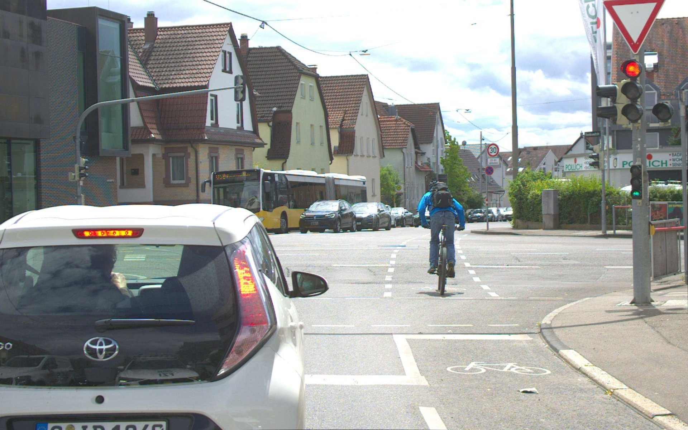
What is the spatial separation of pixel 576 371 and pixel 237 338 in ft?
22.1

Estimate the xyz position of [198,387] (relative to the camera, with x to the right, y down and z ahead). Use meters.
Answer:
(-0.57, 0.70, 4.87)

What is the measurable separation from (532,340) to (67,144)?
1512 inches

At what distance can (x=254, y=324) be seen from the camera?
498 centimetres

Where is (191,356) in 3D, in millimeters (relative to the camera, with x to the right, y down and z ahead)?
(-603, 578, 4911)

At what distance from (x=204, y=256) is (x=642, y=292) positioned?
1529 cm

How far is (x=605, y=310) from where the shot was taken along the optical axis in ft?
51.8

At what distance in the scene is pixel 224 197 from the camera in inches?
2145

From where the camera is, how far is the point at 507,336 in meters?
13.6

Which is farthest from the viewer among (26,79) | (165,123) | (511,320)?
(165,123)

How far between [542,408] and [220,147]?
55.0m

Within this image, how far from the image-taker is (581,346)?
12326 mm

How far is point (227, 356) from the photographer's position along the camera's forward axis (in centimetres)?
489

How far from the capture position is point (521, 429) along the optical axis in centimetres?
830

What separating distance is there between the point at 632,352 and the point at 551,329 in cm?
247

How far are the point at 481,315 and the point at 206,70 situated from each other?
49014 millimetres

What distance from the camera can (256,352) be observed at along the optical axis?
500 cm

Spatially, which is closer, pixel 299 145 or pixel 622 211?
pixel 622 211

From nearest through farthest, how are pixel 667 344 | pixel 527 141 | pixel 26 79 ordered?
pixel 667 344 → pixel 26 79 → pixel 527 141

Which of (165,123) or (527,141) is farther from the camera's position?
(165,123)

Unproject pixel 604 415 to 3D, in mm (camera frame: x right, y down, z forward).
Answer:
(1909, 1476, 8912)

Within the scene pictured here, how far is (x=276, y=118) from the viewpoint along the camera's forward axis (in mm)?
75104

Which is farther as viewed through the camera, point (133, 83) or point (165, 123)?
point (165, 123)
